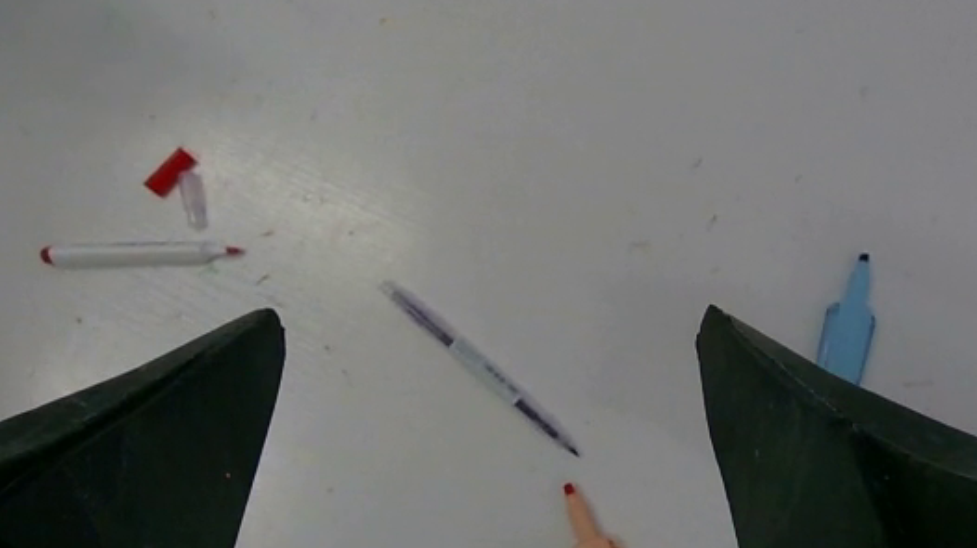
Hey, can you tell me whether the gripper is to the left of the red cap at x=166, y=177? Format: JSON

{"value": false}

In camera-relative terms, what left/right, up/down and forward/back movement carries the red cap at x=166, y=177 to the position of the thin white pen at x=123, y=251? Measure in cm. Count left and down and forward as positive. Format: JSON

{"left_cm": 2.0, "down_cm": 4.4, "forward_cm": -1.1}

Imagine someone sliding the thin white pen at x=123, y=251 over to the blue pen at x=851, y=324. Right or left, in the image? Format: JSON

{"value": "right"}

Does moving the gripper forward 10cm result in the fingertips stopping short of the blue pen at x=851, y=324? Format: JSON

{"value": true}

